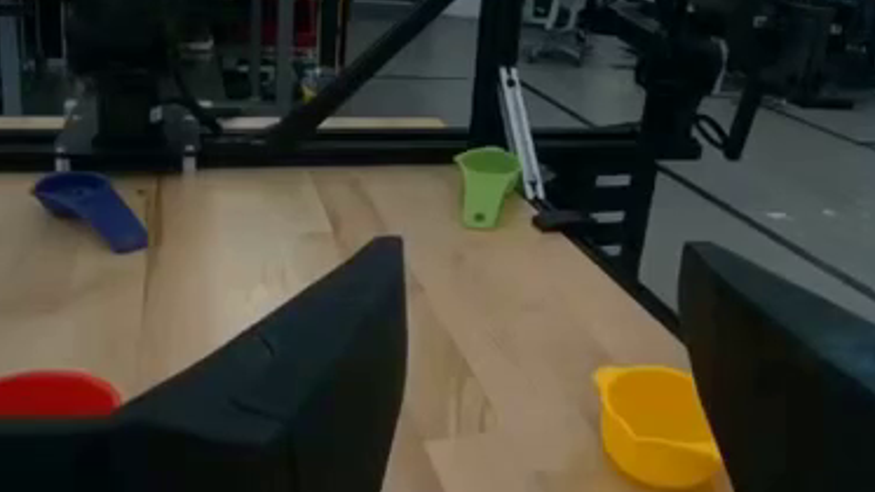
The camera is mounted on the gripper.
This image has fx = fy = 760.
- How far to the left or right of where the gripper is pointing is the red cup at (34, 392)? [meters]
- 0.213 meters to the left
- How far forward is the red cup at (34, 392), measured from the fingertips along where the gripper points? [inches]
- 7.1 inches
